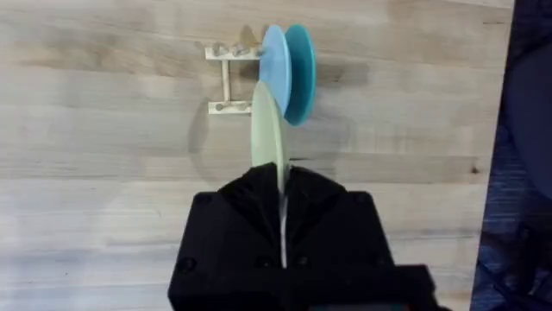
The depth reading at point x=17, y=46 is 36.7 cm.
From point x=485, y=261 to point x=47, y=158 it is 186.7 cm.
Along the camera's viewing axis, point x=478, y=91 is 49.0 cm out.
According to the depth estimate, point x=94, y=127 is 39.4 cm from the camera.
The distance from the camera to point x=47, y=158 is 38.9 cm.
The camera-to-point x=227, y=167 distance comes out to 43.2 cm.
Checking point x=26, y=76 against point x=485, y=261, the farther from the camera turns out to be point x=485, y=261.
